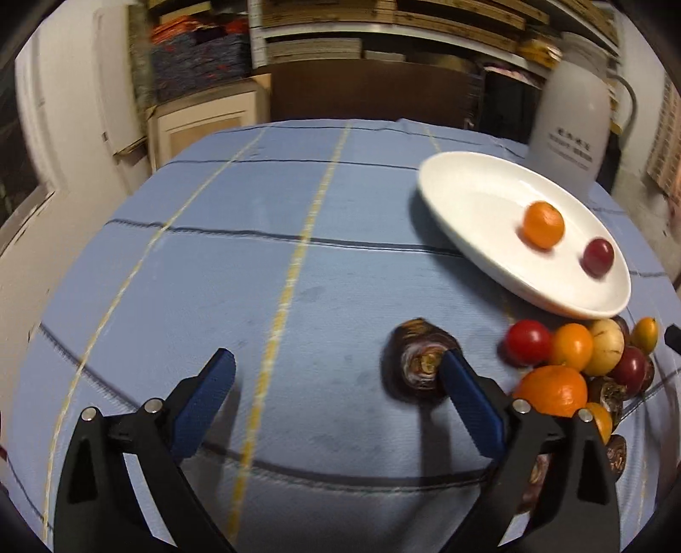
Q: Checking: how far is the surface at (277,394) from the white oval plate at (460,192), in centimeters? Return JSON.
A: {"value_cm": 25.7}
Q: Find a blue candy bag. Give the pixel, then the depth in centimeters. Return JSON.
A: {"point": null, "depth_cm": null}
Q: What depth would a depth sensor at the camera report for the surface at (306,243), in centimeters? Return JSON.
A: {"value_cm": 20.8}
